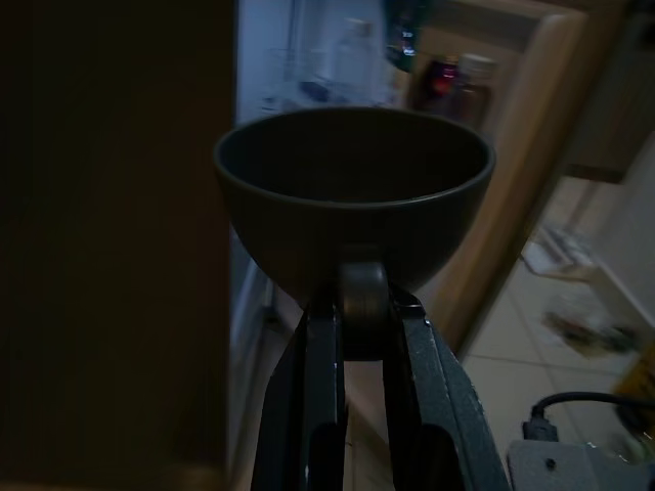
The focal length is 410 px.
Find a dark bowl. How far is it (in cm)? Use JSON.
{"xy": [333, 207], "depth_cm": 9.6}
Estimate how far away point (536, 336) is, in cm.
118.2
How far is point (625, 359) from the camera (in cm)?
114.7
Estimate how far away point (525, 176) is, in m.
0.48
